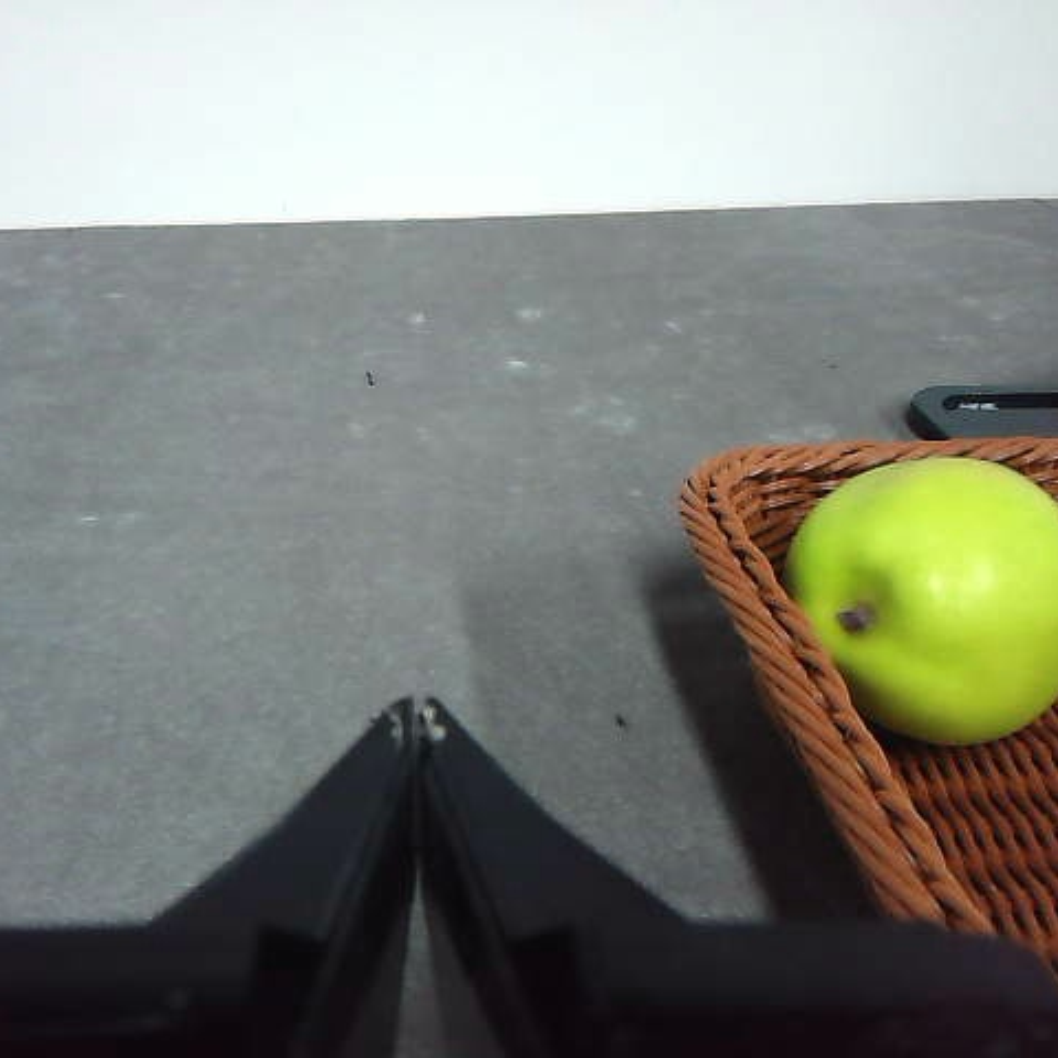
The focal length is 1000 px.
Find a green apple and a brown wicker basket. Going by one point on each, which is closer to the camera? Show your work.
Green apple: at (942, 596), depth ≈ 23.0 cm
Brown wicker basket: at (838, 728), depth ≈ 20.5 cm
Depths: 20.5 < 23.0
Closer: brown wicker basket
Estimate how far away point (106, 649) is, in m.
0.33
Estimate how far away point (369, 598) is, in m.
0.35
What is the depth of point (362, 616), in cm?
34.2
